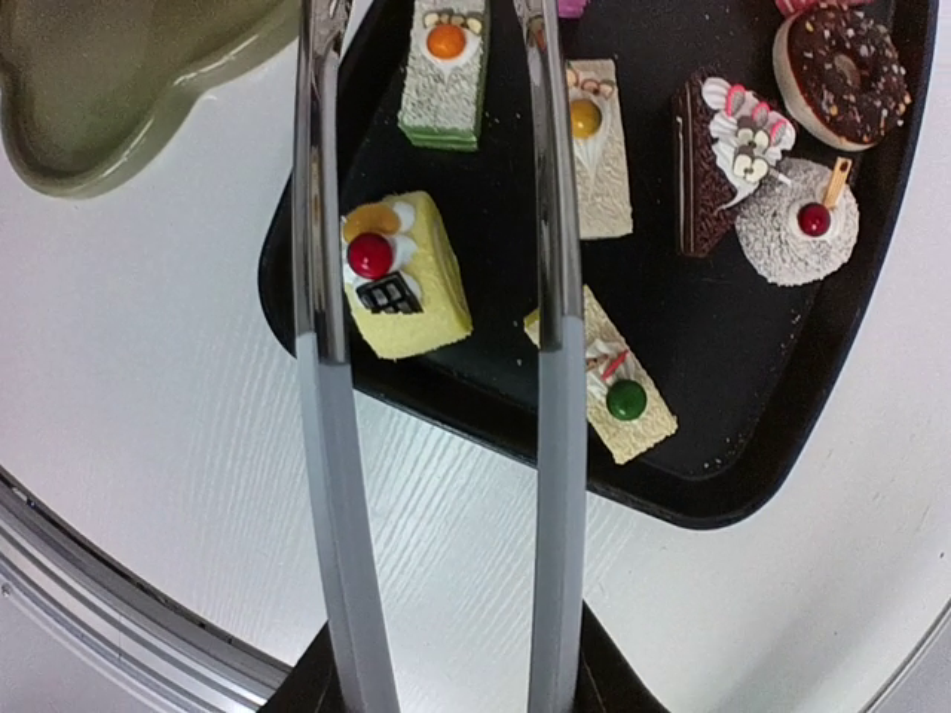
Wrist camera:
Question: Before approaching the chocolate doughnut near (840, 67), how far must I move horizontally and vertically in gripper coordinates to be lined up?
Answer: Move the gripper 173 mm right and 134 mm up.

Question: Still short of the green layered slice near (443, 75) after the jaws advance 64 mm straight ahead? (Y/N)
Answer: Y

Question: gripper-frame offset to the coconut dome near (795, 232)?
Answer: In gripper coordinates, the offset from the fingertips to the coconut dome near (795, 232) is 128 mm right, 58 mm up and 106 mm forward.

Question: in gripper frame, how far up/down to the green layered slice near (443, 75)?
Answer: Move the gripper 105 mm up.

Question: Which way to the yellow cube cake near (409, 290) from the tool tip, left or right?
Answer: Pretty sure it's left.

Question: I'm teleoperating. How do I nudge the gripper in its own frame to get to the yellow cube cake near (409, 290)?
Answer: In the end effector's frame, the offset from the fingertips to the yellow cube cake near (409, 290) is 16 mm left, 36 mm up and 93 mm forward.

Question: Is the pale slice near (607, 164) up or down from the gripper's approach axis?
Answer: To aim directly at the pale slice near (607, 164), the end effector must shift, in its own frame, up.

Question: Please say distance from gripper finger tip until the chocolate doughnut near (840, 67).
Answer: roughly 261 mm

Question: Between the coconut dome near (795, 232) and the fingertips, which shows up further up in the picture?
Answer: The coconut dome near (795, 232) is further up in the picture.

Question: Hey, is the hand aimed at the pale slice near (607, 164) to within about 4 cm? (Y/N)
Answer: N

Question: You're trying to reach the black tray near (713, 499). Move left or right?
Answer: I'm going with right.

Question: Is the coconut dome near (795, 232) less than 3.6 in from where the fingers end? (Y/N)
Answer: N

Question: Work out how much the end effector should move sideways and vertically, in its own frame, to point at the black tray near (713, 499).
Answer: The in-plane displacement from the gripper axis to the black tray near (713, 499) amounts to 113 mm right and 59 mm down.

